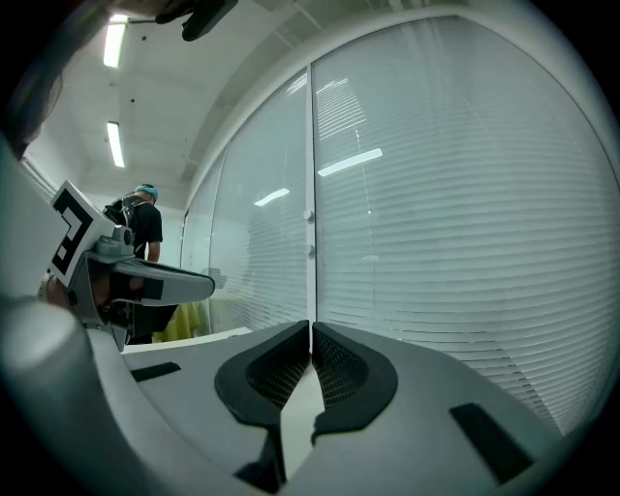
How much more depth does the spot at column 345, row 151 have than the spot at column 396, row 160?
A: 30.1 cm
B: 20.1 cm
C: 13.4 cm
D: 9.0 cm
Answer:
D
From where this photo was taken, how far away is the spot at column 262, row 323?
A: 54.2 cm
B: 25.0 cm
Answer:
A
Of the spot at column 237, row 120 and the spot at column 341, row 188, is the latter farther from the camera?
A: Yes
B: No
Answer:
B
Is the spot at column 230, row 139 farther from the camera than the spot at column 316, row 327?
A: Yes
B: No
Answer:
A
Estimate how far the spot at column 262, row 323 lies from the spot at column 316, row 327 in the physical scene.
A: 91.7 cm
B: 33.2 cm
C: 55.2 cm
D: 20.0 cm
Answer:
C
